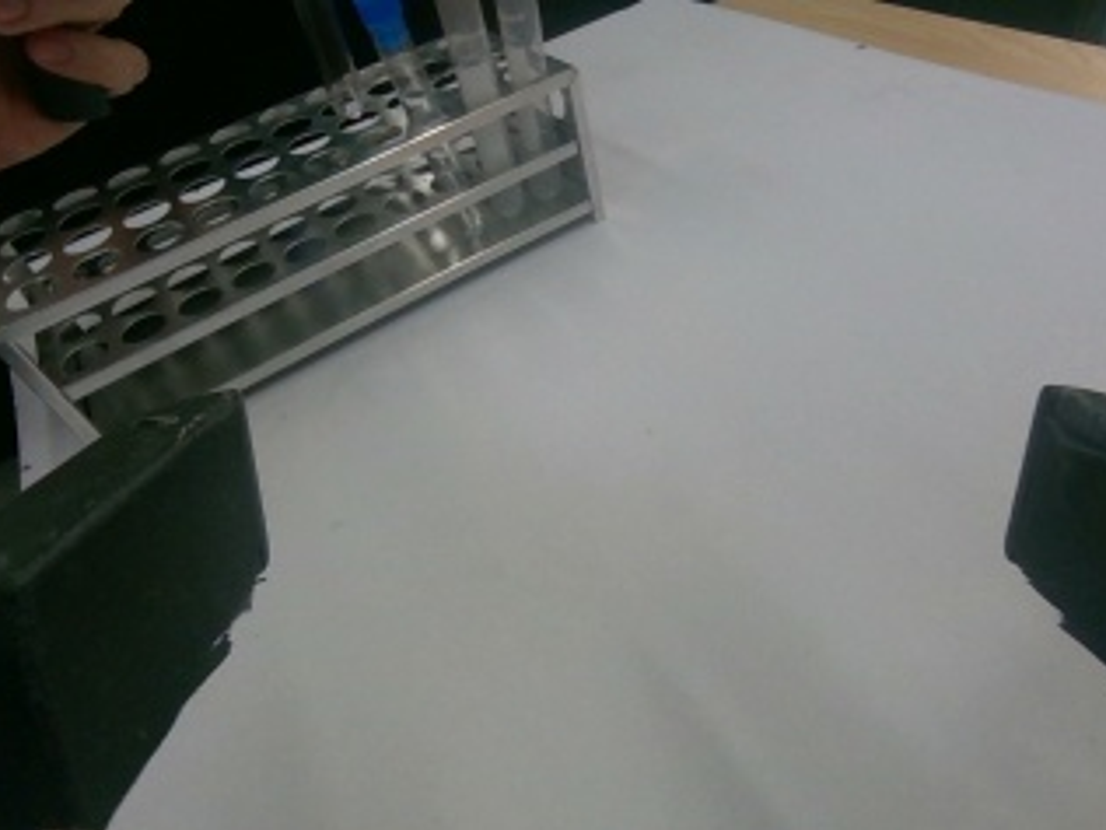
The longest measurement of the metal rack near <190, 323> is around 9.5 inches.
